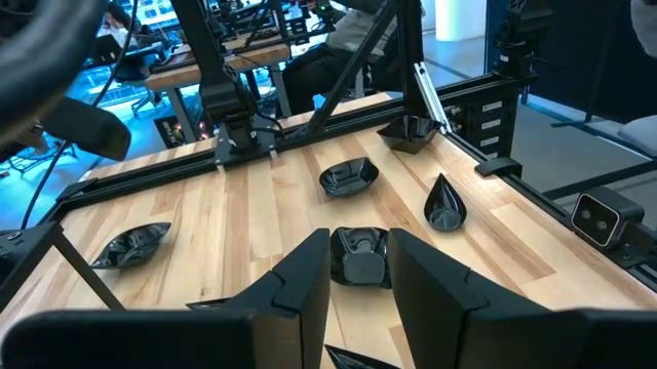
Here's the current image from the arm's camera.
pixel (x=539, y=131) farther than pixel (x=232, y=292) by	1.74 metres
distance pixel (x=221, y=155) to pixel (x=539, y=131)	2.16 metres
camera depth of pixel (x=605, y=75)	1.89 metres
